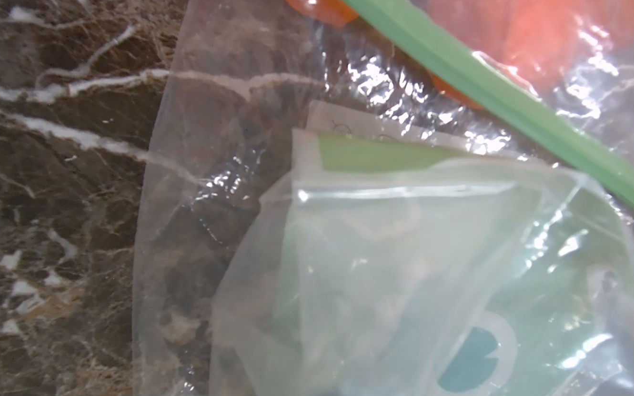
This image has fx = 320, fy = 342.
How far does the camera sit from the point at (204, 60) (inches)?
Roughly 6.2 inches.
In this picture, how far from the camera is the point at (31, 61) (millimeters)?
About 144 millimeters from the camera.
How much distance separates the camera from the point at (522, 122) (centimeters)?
Somewhere near 10.8 centimeters.
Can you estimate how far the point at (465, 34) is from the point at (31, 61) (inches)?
Close to 6.6 inches.
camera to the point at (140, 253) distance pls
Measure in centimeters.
About 13.5 centimeters from the camera.
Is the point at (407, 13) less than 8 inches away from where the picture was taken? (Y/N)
Y
